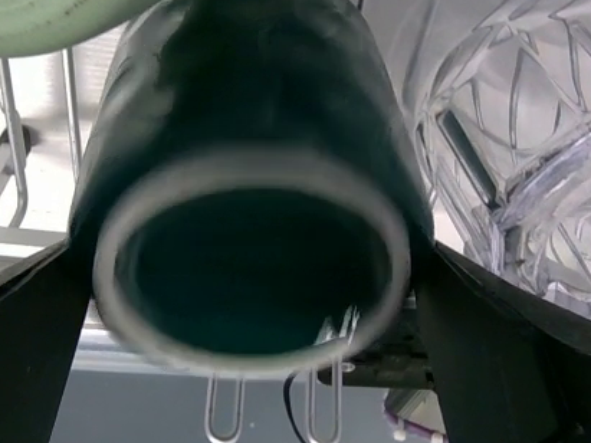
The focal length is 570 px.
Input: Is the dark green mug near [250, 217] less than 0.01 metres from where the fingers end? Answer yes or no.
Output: No
